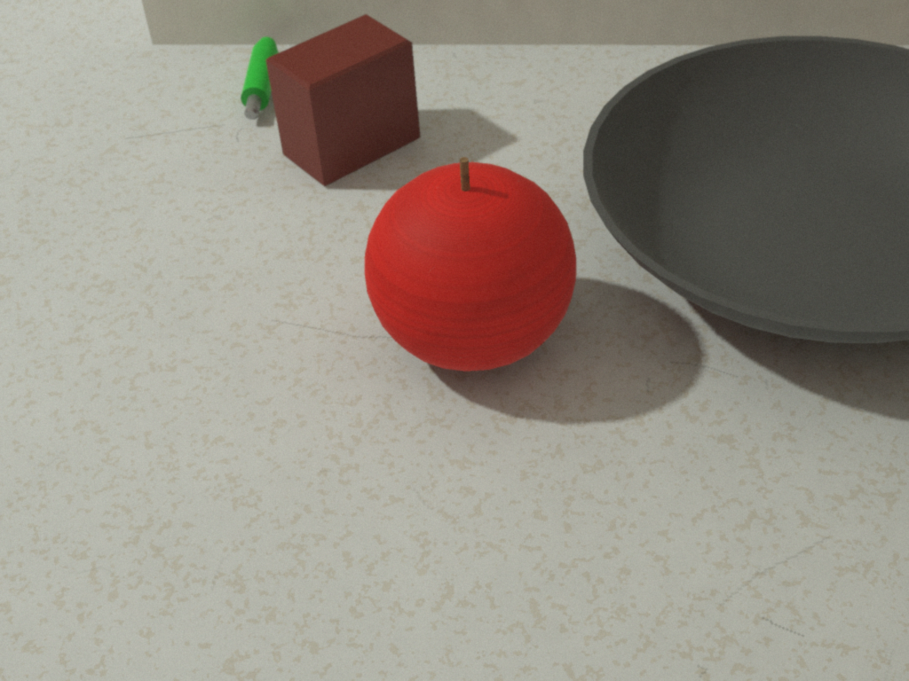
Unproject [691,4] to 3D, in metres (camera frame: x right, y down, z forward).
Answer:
(0.095, -0.135, 0.502)

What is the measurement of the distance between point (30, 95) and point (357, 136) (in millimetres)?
153

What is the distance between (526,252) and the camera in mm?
350

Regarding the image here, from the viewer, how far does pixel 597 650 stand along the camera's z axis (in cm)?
31.4

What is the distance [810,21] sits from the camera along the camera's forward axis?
0.503 meters

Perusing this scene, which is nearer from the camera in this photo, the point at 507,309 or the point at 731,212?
the point at 507,309

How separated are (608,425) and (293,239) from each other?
5.39 inches

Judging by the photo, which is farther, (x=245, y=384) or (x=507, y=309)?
(x=245, y=384)

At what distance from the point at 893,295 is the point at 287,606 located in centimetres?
21.1

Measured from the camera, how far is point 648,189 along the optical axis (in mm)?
428

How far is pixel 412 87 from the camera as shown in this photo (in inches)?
18.08

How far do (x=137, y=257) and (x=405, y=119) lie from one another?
0.110m

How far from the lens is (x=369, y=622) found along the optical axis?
0.323 m

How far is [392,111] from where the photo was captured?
0.459 m

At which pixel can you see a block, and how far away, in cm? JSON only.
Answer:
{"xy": [344, 98], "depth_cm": 44.1}

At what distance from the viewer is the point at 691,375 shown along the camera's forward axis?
380 millimetres

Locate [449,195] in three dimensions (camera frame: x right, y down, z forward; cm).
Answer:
(-0.1, -4.1, 35.5)

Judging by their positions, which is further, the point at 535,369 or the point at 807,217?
the point at 807,217
